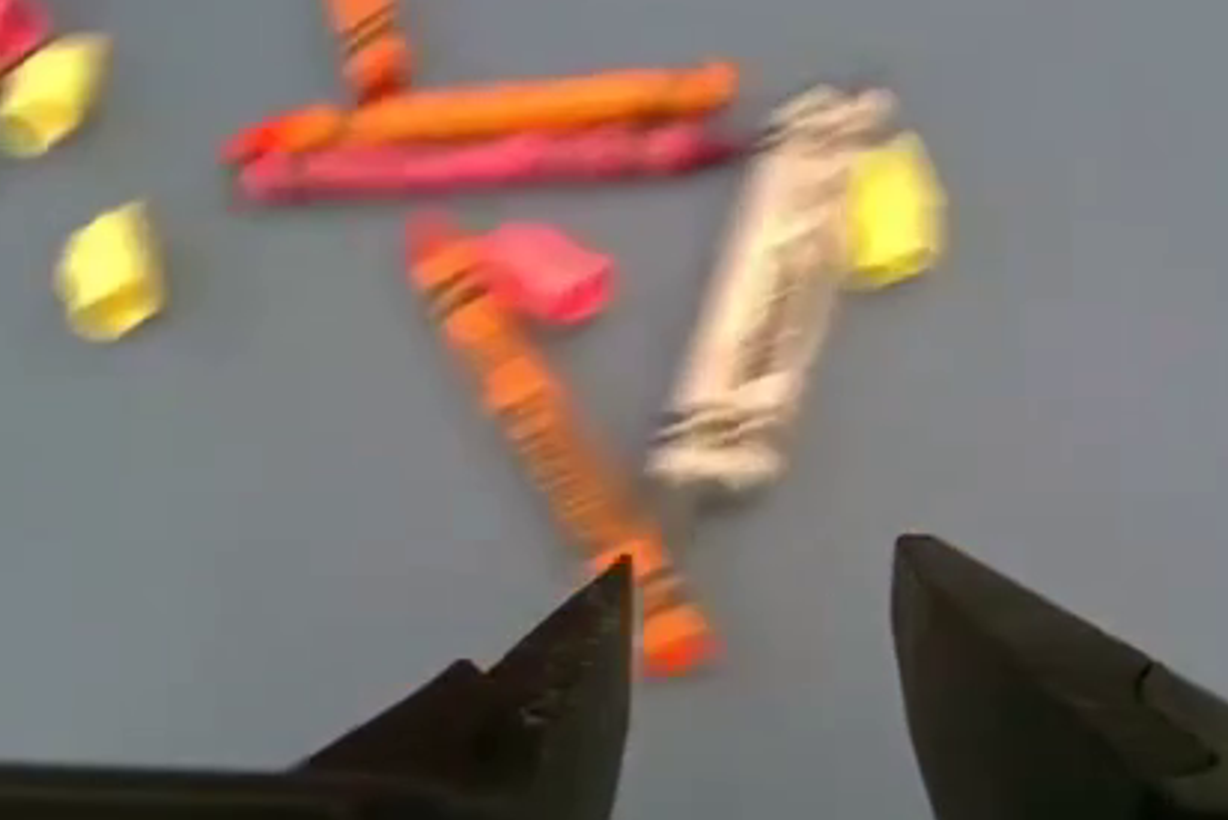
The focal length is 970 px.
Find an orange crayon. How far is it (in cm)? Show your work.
Position in the image: (573, 472)
Opposite edges: (414, 219), (696, 666)
Span in the image = sqrt((696 - 414)^2 + (666 - 219)^2) = 529 px
Real span: about 9.3 cm
Depth = focal length * real span / span in the image = 970 * 9.3 / 529 = 17.1 cm
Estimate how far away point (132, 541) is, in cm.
15.4
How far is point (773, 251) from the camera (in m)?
0.171
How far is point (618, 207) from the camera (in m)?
0.179
